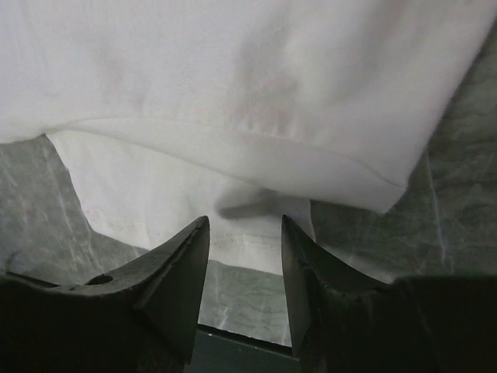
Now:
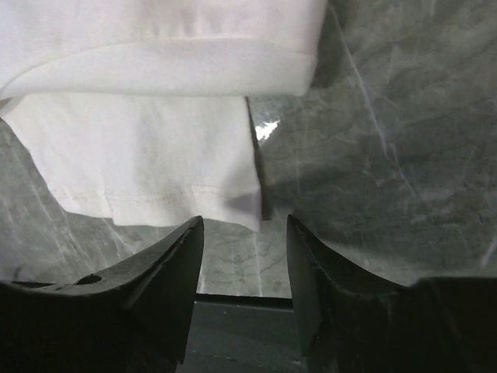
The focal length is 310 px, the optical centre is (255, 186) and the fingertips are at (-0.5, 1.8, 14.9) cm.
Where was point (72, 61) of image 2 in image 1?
[150, 124]
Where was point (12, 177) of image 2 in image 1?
[39, 186]
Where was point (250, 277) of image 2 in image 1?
[276, 327]
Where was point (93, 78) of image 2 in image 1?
[171, 145]
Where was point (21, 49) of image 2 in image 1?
[98, 99]
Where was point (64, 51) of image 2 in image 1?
[145, 114]
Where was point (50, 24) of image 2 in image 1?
[134, 84]
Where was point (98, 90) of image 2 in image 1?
[172, 154]
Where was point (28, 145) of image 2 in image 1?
[70, 166]
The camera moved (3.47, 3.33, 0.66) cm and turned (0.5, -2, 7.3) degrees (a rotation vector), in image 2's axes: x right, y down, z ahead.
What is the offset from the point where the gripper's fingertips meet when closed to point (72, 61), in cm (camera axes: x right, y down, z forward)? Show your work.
In image 1: (150, 124)
Lens distortion: small
Corrected for the turn = (150, 124) rotated by (-0.5, 2, -7.3) degrees = (155, 140)
Disparity in x = 155 - 72 = 83 px
Pixels from centre = 155 - 255 = -100 px
Depth = (focal length * move right - pixels from centre * move ahead) / disparity = (310 * 3.47 - (-100) * 0.66) / 83 = (1075.7 - (-66)) / 83 = 1141.7 / 83 = 13.8 cm
Right of the camera = (x - centre x) * depth / focal length = (72 - 255) * 13.8 / 310 = -8.1 cm
Down from the camera = (y - centre y) * depth / focal length = (61 - 186) * 13.8 / 310 = -5.6 cm
From the fingertips = (right, down, depth) - fingertips = (-8.1, -5.6, 13.8) - (-0.5, 1.8, 14.9) = (-7.6, -7.4, -1.1) cm
Would the fingertips close on that exact spot? no
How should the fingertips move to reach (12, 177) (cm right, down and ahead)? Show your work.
In image 1: (39, 186)
Lens distortion: small
Corrected for the turn = (39, 186) rotated by (-0.5, 2, -7.3) degrees = (56, 215)
Disparity in x = 56 - 12 = 44 px
Pixels from centre = 56 - 255 = -199 px
Depth = (focal length * move right - pixels from centre * move ahead) / disparity = (310 * 3.47 - (-199) * 0.66) / 44 = (1075.7 - (-131.34)) / 44 = 1207.04 / 44 = 27.4 cm
Right of the camera: about -21.8 cm
Down from the camera: about -0.8 cm
From the fingertips = (right, down, depth) - fingertips = (-21.8, -0.8, 27.4) - (-0.5, 1.8, 14.9) = (-21.3, -2.6, 12.5) cm
Would the fingertips close on that exact spot? no
